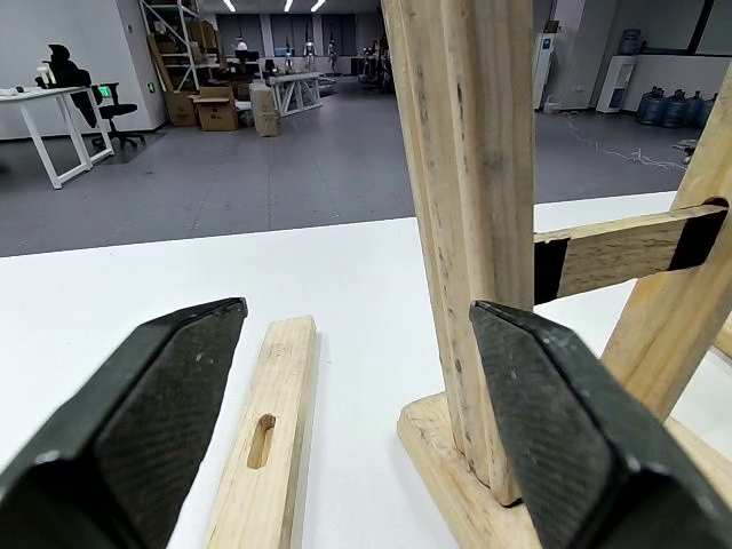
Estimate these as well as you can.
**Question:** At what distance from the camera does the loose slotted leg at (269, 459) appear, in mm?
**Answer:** 178 millimetres.

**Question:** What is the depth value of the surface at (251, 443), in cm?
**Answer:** 18.7 centimetres.

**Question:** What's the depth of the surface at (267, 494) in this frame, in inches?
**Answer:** 6.5 inches.

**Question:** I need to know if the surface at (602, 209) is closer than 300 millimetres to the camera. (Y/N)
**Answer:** N.

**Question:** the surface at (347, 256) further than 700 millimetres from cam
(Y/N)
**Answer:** N.

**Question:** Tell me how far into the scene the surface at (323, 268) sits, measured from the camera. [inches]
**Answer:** 15.1 inches.

